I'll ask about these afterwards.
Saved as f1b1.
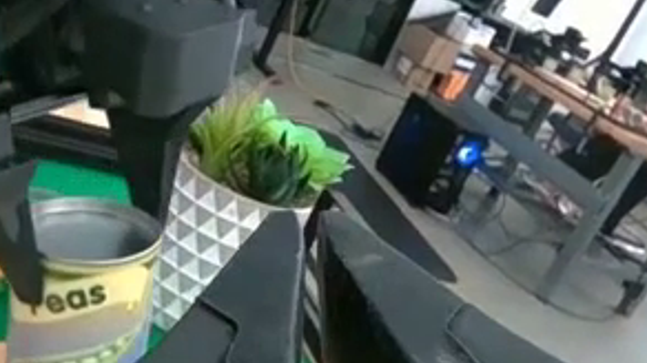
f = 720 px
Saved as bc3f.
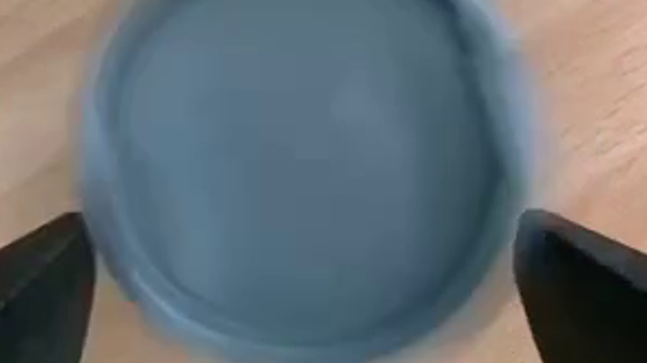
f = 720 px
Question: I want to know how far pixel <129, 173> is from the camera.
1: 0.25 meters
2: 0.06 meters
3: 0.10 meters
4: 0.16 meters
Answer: 4

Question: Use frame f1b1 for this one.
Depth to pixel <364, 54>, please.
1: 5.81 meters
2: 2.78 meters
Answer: 1

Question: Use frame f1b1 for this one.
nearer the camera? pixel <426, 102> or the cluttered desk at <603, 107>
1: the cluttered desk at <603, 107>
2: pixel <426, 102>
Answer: 1

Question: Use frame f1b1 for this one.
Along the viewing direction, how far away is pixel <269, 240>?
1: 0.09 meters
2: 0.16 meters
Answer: 1

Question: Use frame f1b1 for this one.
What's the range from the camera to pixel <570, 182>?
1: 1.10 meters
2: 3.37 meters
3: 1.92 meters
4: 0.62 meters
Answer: 2

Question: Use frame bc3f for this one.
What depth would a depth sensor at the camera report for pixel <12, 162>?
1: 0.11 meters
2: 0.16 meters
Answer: 2

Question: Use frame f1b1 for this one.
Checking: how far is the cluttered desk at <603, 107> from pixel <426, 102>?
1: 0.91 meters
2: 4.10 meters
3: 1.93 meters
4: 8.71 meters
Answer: 1

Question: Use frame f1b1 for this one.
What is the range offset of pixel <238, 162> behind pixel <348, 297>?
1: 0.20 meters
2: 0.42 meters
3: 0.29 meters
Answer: 2

